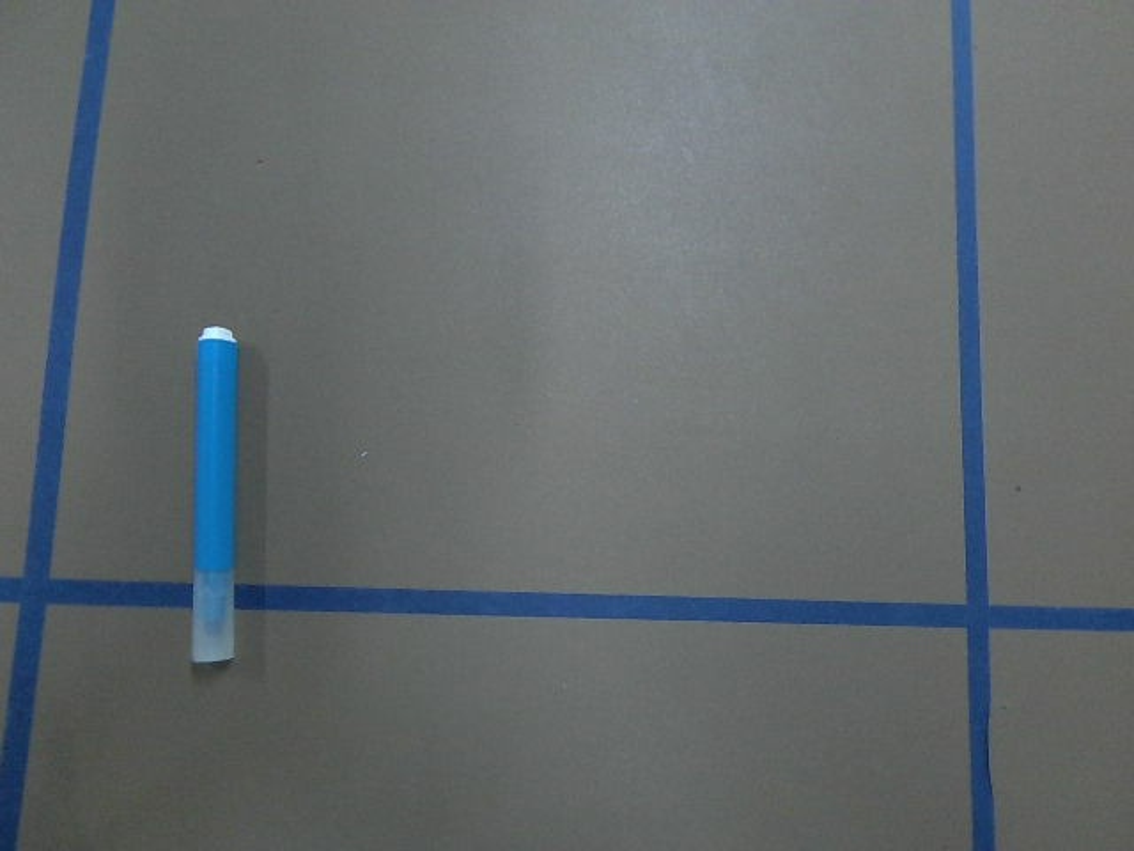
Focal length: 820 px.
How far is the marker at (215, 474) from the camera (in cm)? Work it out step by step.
Real size: about 13.3 cm
Endpoints: (212, 662), (218, 327)
Apparent size = sqrt((218 - 212)^2 + (662 - 327)^2) = 335 px
Distance from the camera = focal length * real size / apparent size = 820 * 13.3 / 335 = 32.6 cm
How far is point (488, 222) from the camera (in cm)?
36.2
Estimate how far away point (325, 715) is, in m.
0.33
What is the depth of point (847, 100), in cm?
38.6
